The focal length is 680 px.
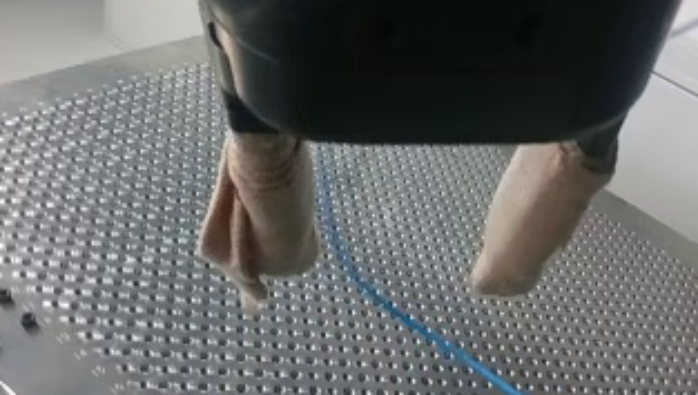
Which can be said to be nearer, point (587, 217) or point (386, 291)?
point (386, 291)

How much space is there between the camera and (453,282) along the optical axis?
0.681m

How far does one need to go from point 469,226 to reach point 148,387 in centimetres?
40.2

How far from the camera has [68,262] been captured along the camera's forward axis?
567 mm

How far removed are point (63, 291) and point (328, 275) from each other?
0.748ft

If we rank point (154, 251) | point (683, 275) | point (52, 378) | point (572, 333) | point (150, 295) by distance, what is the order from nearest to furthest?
1. point (52, 378)
2. point (150, 295)
3. point (154, 251)
4. point (572, 333)
5. point (683, 275)

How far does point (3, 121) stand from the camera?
26.73 inches

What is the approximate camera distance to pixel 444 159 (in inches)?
33.89

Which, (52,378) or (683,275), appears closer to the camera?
(52,378)

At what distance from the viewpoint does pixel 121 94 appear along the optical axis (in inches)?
30.35

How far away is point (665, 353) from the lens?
68.6 cm

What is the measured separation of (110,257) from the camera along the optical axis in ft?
1.917

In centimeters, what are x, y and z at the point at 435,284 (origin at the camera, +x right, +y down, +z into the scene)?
(8.7, 8.7, 67.1)

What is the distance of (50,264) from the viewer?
1.838 ft

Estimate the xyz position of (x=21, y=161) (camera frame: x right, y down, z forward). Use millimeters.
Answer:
(-305, -33, 643)

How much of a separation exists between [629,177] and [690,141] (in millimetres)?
116

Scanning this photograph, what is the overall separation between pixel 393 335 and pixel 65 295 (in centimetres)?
27.4

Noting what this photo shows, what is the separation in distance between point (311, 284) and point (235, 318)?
0.084m

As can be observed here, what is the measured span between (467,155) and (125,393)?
1.783 ft

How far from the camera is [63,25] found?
2.098 metres

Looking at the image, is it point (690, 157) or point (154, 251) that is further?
point (690, 157)

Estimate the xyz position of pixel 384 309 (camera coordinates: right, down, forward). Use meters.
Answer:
(0.033, 0.103, 0.623)

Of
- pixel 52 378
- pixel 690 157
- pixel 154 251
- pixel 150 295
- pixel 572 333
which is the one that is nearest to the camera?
pixel 52 378
